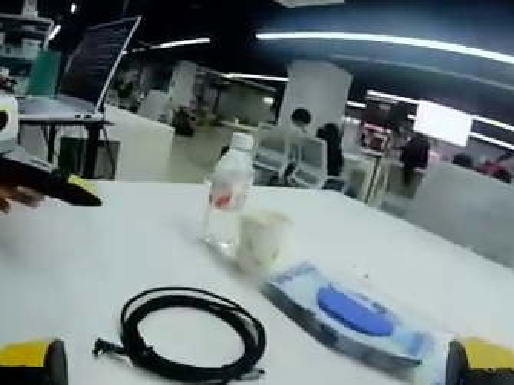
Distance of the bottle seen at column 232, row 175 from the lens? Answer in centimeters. It's 47.1 cm away.
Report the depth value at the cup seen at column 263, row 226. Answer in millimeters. About 412 mm from the camera.
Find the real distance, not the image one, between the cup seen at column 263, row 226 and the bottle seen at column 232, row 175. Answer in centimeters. Close to 10.0 cm.
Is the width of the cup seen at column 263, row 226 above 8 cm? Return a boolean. False
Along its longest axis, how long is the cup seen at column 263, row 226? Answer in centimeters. Approximately 8.9 cm.
